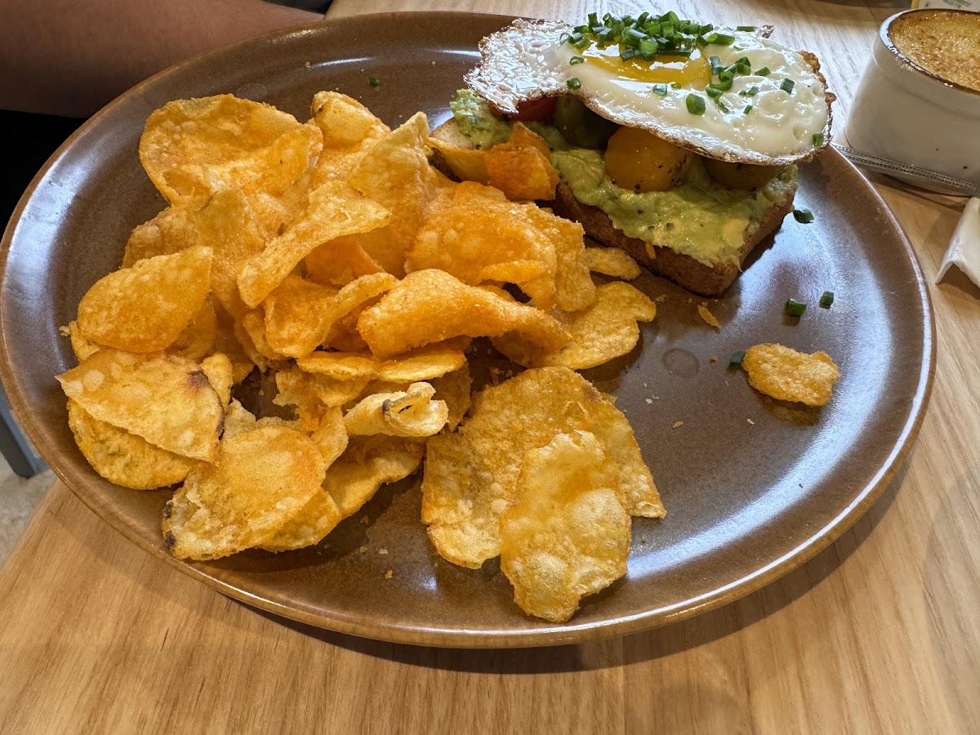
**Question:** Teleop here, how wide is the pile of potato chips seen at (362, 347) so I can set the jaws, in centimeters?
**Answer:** 15.3

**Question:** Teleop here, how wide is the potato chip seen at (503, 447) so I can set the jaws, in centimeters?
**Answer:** 5.8

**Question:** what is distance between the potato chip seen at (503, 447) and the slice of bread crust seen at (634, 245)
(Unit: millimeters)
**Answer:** 100

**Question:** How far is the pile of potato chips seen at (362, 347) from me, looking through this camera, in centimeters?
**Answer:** 25.7

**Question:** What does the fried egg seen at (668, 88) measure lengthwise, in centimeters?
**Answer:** 11.6

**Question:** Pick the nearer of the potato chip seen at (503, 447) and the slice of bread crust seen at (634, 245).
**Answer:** potato chip

